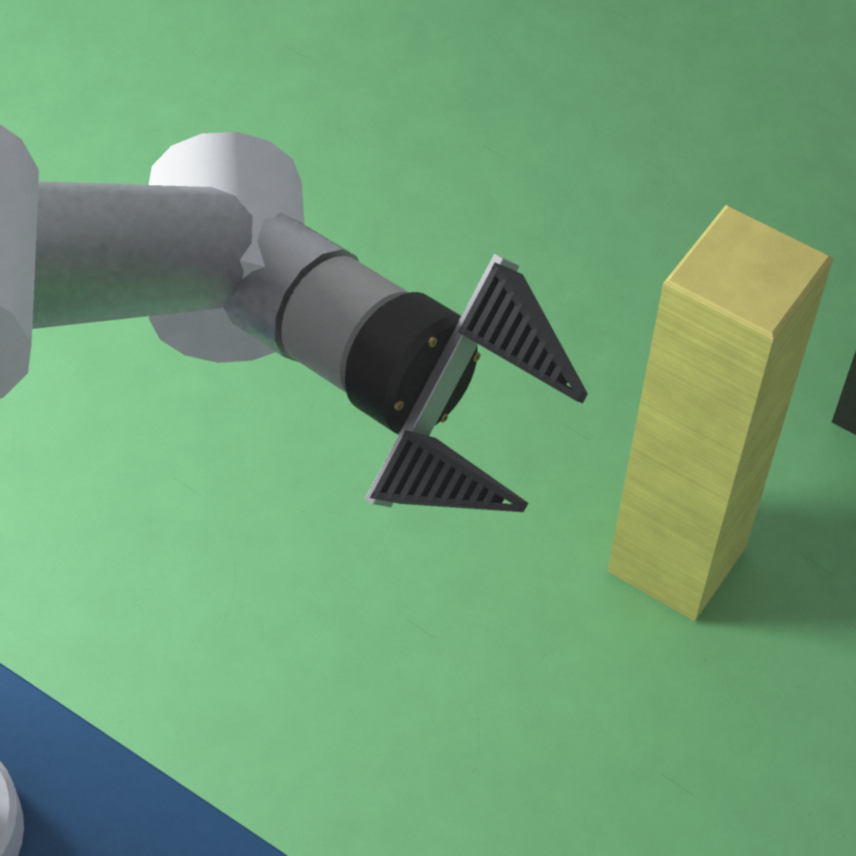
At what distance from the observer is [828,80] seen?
2.632 metres

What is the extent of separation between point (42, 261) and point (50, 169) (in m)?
1.804

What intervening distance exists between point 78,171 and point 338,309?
1666mm

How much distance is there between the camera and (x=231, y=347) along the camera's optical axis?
0.983 m

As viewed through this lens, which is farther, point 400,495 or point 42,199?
point 400,495

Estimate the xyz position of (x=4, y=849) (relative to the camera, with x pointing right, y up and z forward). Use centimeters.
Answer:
(-24.9, -24.8, 111.2)

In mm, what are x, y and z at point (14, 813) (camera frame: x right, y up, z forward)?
(-246, -229, 1124)

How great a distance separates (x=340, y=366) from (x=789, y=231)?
1655 mm

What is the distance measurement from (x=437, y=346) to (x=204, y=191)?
0.471ft

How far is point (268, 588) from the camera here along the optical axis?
2132 mm

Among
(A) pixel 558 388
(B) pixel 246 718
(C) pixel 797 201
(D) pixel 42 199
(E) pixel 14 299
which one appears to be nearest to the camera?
(E) pixel 14 299

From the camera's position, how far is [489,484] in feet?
2.883

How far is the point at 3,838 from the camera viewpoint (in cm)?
111.3

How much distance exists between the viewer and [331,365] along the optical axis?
91.3cm

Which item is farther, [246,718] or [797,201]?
[797,201]

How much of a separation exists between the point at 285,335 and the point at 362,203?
5.139ft

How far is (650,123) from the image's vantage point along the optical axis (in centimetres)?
257.5

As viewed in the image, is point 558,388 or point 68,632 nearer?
point 558,388

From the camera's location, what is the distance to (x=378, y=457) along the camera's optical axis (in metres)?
2.241

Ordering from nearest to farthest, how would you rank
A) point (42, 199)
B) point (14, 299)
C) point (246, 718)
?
point (14, 299) → point (42, 199) → point (246, 718)

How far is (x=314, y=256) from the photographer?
3.050ft

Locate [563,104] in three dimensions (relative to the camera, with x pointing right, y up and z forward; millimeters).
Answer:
(186, 444, 2592)

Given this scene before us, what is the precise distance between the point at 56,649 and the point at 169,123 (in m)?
0.809
